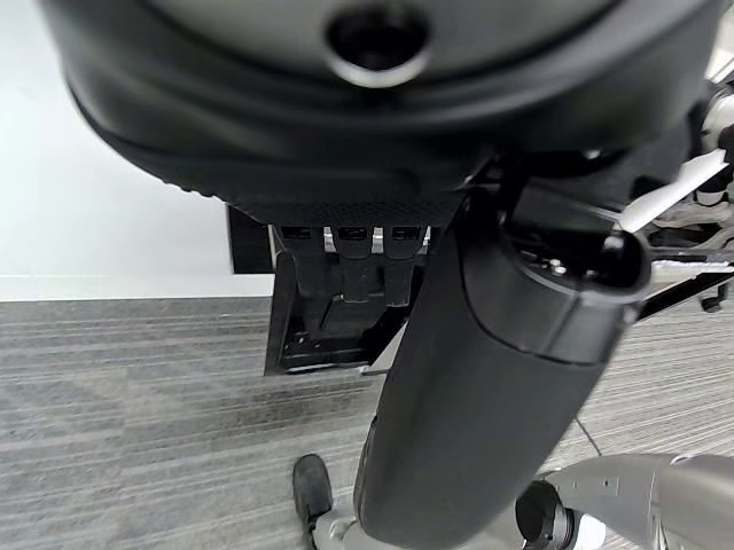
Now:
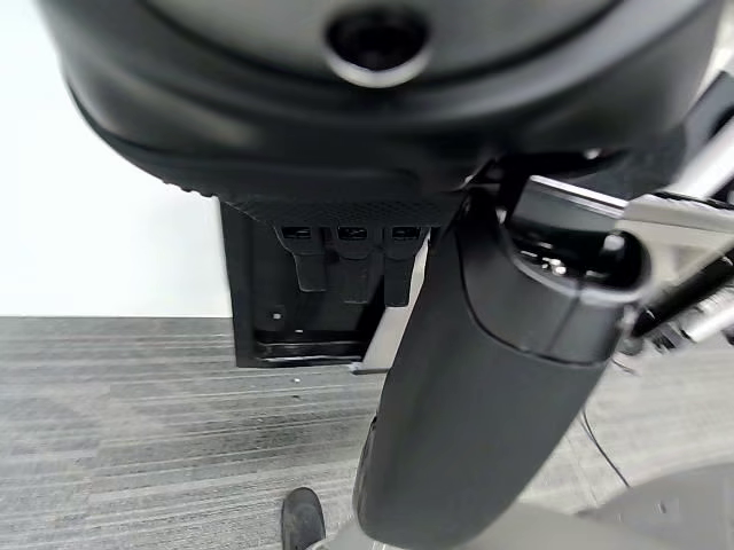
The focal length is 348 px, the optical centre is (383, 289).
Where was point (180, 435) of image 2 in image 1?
[197, 412]
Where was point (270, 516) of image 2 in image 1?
[283, 479]
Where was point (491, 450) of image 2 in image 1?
on the gripper
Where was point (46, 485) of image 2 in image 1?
[80, 461]
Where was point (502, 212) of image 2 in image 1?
on the gripper
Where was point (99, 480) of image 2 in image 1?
[128, 455]
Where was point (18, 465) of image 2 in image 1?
[51, 446]
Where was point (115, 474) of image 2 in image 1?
[142, 449]
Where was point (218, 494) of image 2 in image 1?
[236, 462]
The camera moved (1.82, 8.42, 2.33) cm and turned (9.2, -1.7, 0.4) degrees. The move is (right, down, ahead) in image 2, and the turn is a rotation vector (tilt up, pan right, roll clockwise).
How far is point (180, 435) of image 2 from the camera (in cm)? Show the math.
Same point in image 1: (197, 412)
Lens distortion: small
Corrected for the turn = (197, 412) rotated by (-9.2, 1.7, -0.4) degrees = (198, 478)
Parallax in y = 478 - 435 = 43 px
Pixels from centre = 478 - 289 = 189 px
Depth = (focal length * move down - pixels from centre * move ahead) / parallax = (348 * 8.42 - 189 * 2.33) / 43 = (2930.16 - 440.37) / 43 = 2489.79 / 43 = 57.9 cm
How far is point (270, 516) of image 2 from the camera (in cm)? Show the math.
Same point in image 1: (283, 479)
Lens distortion: small
Corrected for the turn = (283, 479) rotated by (-9.2, 1.7, -0.4) degrees = (285, 558)
Parallax in y = 558 - 516 = 42 px
Pixels from centre = 558 - 289 = 269 px
Depth = (focal length * move down - pixels from centre * move ahead) / parallax = (348 * 8.42 - 269 * 2.33) / 42 = (2930.16 - 626.77) / 42 = 2303.39 / 42 = 54.8 cm
